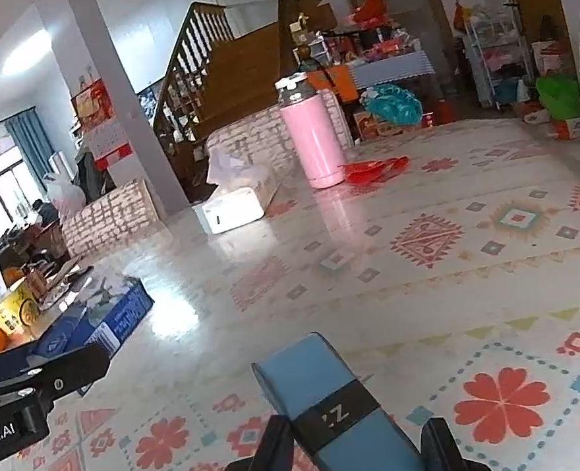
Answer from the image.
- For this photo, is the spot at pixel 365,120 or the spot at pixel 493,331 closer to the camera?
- The spot at pixel 493,331 is closer.
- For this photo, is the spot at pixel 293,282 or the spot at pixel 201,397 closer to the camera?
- The spot at pixel 201,397 is closer.
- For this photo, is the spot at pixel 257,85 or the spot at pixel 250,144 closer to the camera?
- The spot at pixel 250,144 is closer.
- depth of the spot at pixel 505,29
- Roughly 127.5 inches.
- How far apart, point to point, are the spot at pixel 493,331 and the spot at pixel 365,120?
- Around 104.7 inches.
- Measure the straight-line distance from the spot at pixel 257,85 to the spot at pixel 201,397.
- It comes to 156.2 inches.
